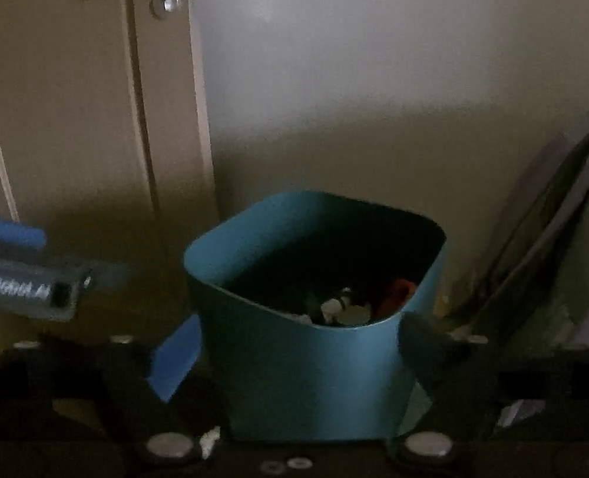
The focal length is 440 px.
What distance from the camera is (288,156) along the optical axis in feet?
2.665

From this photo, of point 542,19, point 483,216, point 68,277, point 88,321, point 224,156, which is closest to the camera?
point 68,277

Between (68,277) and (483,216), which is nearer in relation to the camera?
(68,277)

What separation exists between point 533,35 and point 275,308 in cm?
53.1

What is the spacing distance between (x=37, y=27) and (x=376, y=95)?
0.722m

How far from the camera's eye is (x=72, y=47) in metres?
0.757

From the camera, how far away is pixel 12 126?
895 millimetres

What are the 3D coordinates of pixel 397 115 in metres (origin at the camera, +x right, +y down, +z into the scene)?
(0.165, -0.197, 0.681)

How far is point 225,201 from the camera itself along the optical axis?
0.933 meters

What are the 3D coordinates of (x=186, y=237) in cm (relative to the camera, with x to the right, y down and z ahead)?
(-22.2, -0.1, 89.7)

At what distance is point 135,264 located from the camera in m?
0.981

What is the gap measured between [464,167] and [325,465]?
679 millimetres

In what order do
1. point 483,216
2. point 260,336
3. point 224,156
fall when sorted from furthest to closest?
point 224,156 > point 483,216 > point 260,336

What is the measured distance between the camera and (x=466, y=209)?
0.692 m

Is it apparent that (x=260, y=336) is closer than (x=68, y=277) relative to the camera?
No

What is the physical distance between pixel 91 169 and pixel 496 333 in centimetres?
83.9

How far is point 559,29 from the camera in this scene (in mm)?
498

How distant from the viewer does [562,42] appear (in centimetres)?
50.3

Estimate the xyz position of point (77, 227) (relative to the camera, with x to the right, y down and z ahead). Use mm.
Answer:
(-524, -22, 985)

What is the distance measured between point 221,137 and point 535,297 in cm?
64.5

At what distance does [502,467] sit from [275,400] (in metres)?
0.365

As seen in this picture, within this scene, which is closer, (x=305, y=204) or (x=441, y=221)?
(x=305, y=204)

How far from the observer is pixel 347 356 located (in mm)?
327
